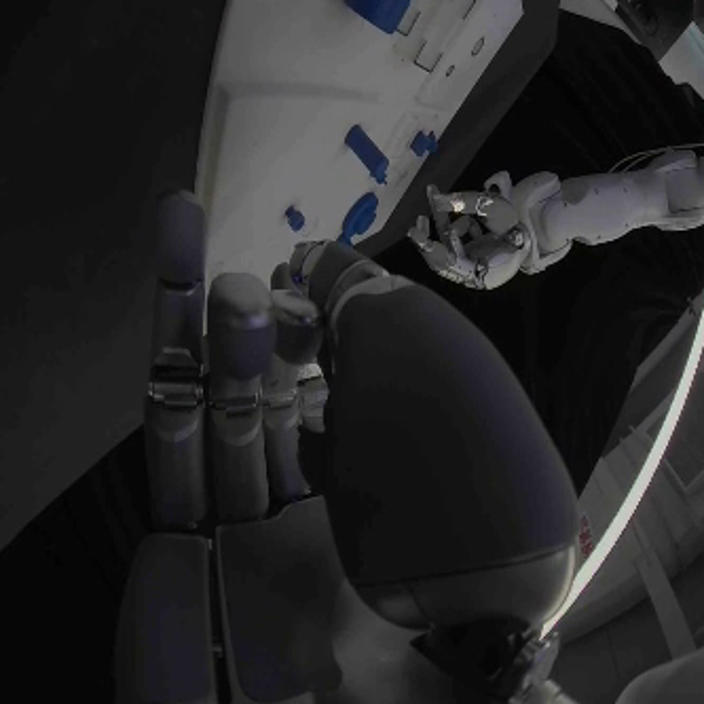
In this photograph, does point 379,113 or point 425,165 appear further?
point 425,165

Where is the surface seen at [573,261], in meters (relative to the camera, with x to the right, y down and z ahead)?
(0.721, -0.224, 0.735)

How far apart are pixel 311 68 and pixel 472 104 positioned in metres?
0.384

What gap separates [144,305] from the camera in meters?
0.177

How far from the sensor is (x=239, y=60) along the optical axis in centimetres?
9.9

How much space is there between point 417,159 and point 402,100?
0.161 m

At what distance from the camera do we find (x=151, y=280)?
167mm

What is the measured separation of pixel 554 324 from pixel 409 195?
64.0cm

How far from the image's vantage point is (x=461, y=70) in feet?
0.813

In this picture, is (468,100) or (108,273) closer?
(108,273)

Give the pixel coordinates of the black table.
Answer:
(51, 197)

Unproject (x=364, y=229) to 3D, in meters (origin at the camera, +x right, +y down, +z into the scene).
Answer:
(0.017, -0.132, 0.368)

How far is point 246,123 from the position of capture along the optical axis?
119mm

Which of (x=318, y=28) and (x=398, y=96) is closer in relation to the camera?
(x=318, y=28)

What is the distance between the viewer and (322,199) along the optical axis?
0.243 meters

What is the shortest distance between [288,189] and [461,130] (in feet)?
1.394

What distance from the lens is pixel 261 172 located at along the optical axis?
155 millimetres

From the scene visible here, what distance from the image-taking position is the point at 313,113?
0.150 m
